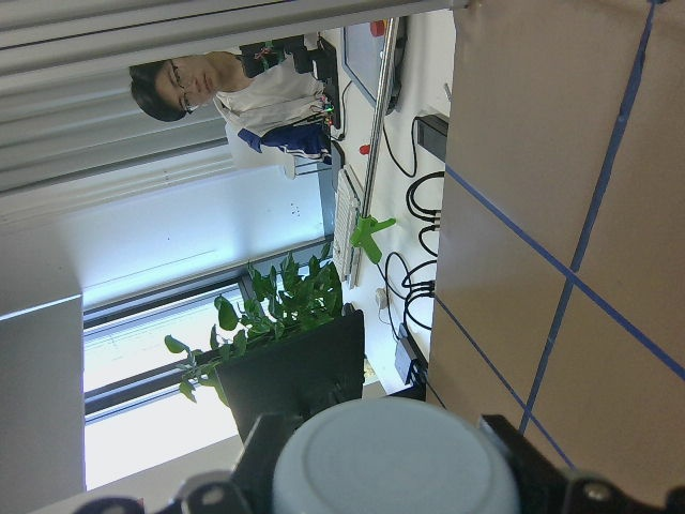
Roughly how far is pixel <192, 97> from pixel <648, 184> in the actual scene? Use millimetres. approx. 1260 mm
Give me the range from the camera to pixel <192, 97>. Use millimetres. approx. 1386 mm
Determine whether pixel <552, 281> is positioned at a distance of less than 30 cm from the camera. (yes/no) no
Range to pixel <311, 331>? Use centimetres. approx. 100.2 cm
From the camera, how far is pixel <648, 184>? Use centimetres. approx. 38.4 cm
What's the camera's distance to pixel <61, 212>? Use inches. approx. 134.2 in
